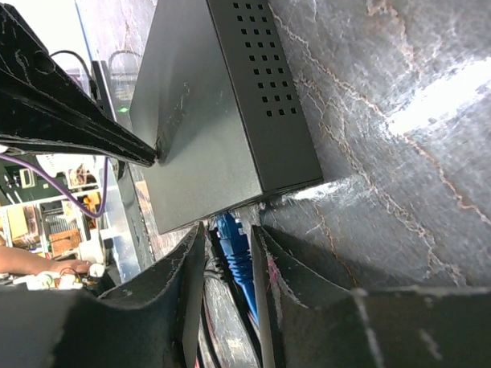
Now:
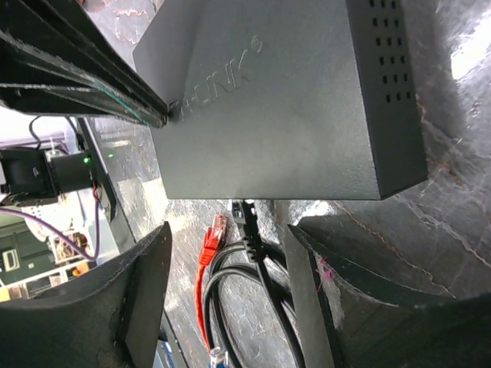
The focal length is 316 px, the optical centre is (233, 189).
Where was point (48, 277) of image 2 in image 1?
[61, 201]
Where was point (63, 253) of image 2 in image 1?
[76, 179]
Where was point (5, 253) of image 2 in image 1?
[22, 170]
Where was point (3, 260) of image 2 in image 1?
[20, 177]
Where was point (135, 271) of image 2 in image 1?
on the gripper
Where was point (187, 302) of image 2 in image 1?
hidden
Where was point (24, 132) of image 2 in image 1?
hidden
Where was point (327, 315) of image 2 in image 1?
on the gripper
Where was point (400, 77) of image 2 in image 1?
moved
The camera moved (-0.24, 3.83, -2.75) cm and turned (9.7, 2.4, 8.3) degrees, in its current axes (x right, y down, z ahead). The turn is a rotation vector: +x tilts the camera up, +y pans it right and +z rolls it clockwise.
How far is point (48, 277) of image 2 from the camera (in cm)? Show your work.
Match in image 1: (61, 201)
Lens distortion: small
With the camera's turn undone = (61, 201) rotated by (-9.7, -2.4, -8.3) degrees = (46, 284)
Disparity in y = 284 - 277 = 7 px, too small to triangulate
Depth by eye: about 360.3 cm
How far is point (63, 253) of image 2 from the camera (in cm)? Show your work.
Match in image 1: (76, 179)
Lens distortion: small
With the camera's turn undone = (76, 179) rotated by (-9.7, -2.4, -8.3) degrees = (61, 258)
Disparity in y = 258 - 253 = 5 px, too small to triangulate
Depth by eye: about 414.2 cm
